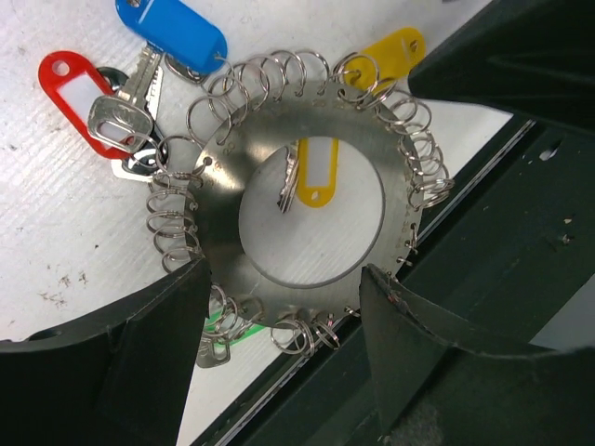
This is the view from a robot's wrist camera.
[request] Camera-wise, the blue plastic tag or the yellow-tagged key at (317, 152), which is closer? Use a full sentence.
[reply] Of the blue plastic tag and the yellow-tagged key at (317, 152), the camera is closer to the blue plastic tag.
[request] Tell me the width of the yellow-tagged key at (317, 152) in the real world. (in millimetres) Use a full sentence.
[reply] Measured across, the yellow-tagged key at (317, 152) comes to 21mm.
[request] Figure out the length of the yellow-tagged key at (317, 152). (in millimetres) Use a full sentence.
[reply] The object referred to as the yellow-tagged key at (317, 152) is roughly 38mm long.
